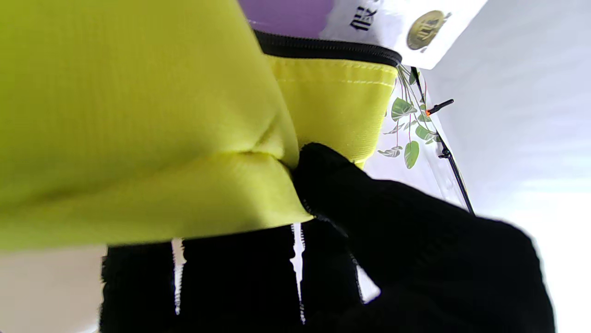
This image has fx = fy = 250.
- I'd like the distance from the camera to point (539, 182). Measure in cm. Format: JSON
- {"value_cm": 80.6}
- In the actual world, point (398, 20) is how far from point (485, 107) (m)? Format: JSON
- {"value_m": 0.913}
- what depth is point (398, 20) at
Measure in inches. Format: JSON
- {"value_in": 6.1}
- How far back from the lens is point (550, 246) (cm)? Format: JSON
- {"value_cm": 84.5}
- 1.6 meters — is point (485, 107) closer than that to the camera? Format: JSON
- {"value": true}
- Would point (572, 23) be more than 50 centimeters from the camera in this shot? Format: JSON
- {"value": true}
